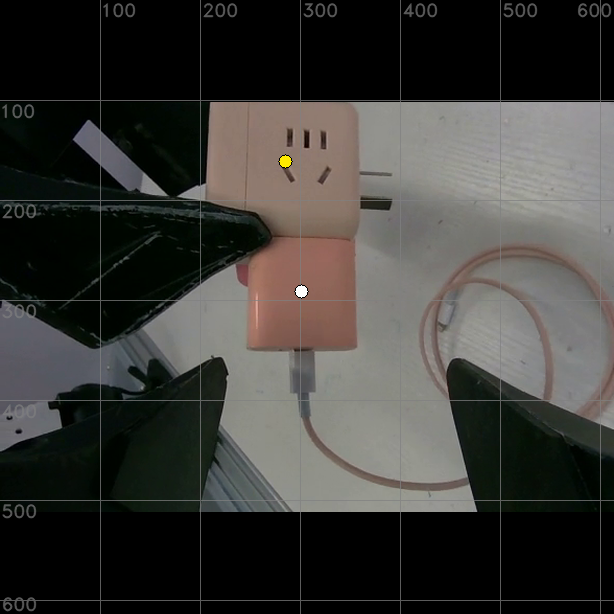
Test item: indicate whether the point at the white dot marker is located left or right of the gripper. Left.
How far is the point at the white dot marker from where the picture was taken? 6.0 in.
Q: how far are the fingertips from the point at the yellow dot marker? 3.0 in.
